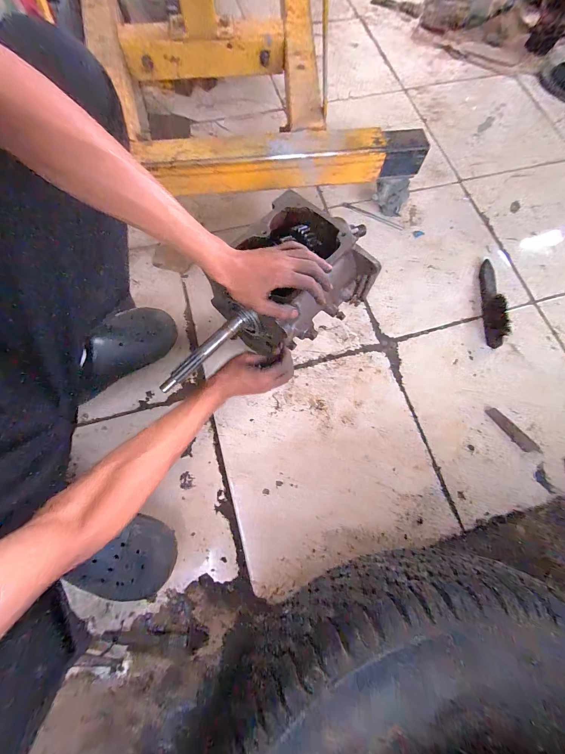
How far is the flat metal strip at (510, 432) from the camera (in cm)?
57.6
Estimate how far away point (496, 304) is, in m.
0.63
